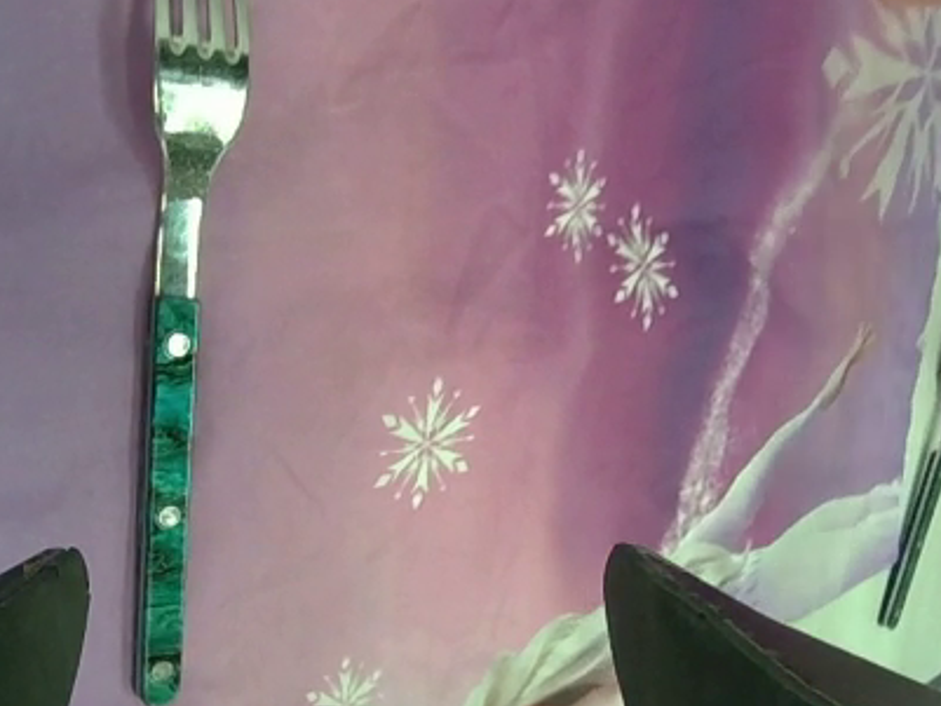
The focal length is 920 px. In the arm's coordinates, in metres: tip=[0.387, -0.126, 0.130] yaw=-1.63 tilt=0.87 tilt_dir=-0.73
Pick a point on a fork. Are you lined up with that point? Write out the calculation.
Fork: at (172, 428)
Where the gripper would land if it went straight down: (97, 452)
Error right in the image ≈ 0.020 m
Error up in the image ≈ 0.004 m
Image right, in the arm's axes = (cos(yaw), sin(yaw)) = (cos(-1.63), sin(-1.63)) = (-0.059, -0.998)
Image up, in the arm's axes = (-sin(yaw), cos(yaw)) = (0.998, -0.059)
Move = error right × image right + error up × image up = 0.020 × (-0.059, -0.998) + 0.004 × (0.998, -0.059) = (0.003, -0.020) m
Target = tip + move = (0.387, -0.126) + (0.003, -0.020) = (0.390, -0.146) m
Length of the move = √(0.003² + (-0.020)²) = 0.02022 m
Lined up (within 0.02 m)? 0.02022 ≥ 0.02, so no
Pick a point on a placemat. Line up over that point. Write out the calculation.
Placemat: at (512, 170)
Where the gripper would land if it went straight down: (97, 452)
Error right in the image ≈ 0.141 m
Error up in the image ≈ 0.072 m
Image right, in the arm's axes = (cos(yaw), sin(yaw)) = (cos(-1.63), sin(-1.63)) = (-0.059, -0.998)
Image up, in the arm's axes = (-sin(yaw), cos(yaw)) = (0.998, -0.059)
Move = error right × image right + error up × image up = 0.141 × (-0.059, -0.998) + 0.072 × (0.998, -0.059) = (0.064, -0.145) m
Target = tip + move = (0.387, -0.126) + (0.064, -0.145) = (0.451, -0.271) m
Length of the move = √(0.064² + (-0.145)²) = 0.158 m
Already lined up (within 0.02 m)? 0.158 ≥ 0.02, so no
